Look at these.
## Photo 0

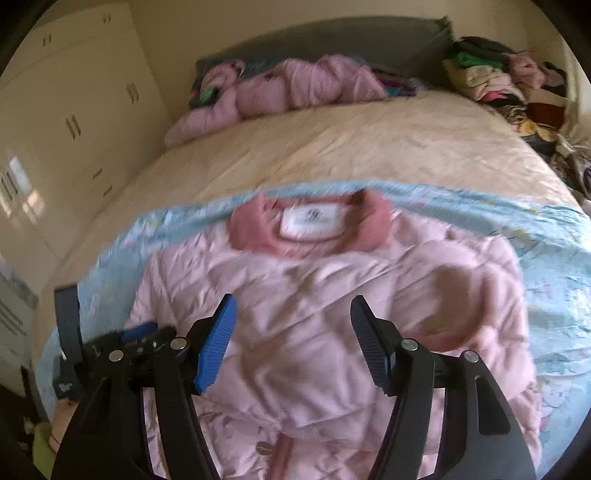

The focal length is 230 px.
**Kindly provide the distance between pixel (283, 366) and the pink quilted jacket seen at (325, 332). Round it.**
4 centimetres.

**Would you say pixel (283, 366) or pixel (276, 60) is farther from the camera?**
Pixel (276, 60).

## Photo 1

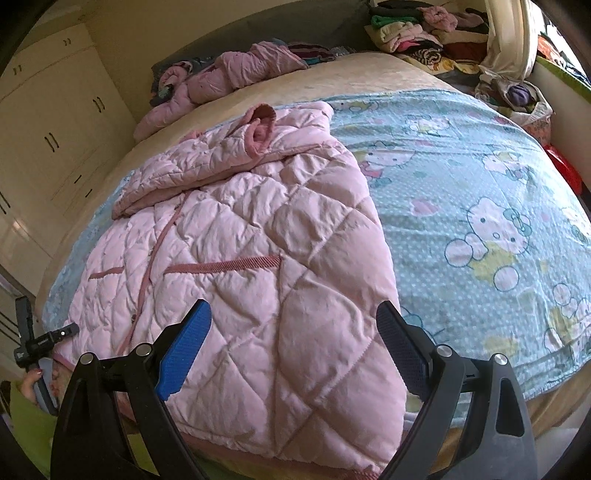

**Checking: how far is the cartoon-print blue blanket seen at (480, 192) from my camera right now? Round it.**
20 centimetres.

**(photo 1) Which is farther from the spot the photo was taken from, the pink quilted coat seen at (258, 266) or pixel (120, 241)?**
Pixel (120, 241).

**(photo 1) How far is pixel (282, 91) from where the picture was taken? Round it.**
76 centimetres.

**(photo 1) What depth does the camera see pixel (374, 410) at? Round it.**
10 centimetres.

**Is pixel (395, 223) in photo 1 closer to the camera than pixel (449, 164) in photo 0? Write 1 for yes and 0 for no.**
1

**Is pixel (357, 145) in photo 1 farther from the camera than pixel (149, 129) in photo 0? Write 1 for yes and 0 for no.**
0

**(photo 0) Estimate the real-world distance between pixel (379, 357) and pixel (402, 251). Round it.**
19 centimetres.

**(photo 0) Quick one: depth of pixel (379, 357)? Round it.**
7 centimetres.

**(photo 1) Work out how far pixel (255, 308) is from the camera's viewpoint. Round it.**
17 centimetres.

